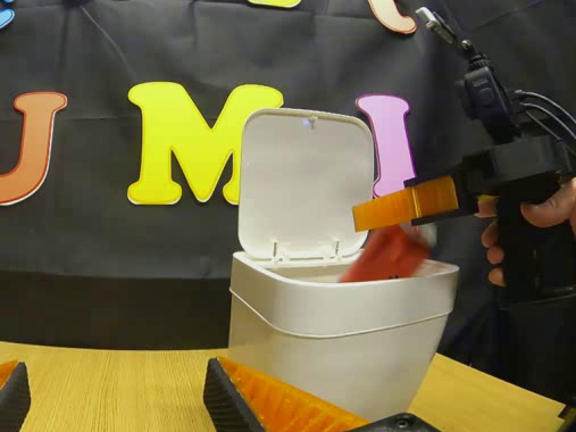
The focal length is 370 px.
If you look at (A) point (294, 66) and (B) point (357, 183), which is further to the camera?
(A) point (294, 66)

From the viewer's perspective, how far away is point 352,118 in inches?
17.36

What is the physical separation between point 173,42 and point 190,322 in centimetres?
68.8

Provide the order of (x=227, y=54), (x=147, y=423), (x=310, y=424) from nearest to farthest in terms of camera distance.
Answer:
(x=310, y=424) < (x=147, y=423) < (x=227, y=54)

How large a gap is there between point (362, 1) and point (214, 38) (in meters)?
0.51

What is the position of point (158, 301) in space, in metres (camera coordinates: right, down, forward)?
(-0.245, 0.194, 0.662)

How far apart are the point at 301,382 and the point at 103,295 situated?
51.2 centimetres

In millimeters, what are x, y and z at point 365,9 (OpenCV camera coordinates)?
(303, -643, 897)

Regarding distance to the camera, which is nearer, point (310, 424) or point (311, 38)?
point (310, 424)

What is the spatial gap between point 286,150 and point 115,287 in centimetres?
45.4

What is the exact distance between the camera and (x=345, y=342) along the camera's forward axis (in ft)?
0.87

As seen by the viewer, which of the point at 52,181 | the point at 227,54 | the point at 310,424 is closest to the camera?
the point at 310,424

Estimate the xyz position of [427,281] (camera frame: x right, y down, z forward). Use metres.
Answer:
(0.123, 0.058, 0.287)

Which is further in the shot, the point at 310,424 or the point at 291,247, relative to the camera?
the point at 291,247

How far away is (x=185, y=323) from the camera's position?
0.69 m

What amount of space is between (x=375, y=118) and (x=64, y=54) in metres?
0.73

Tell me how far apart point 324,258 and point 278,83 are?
0.53 meters

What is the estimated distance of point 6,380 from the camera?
0.09 m

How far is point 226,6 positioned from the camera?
2.489ft

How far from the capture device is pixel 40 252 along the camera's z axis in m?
0.57

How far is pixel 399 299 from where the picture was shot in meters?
0.28

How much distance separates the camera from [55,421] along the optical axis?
0.32m

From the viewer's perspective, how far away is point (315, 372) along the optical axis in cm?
26.1
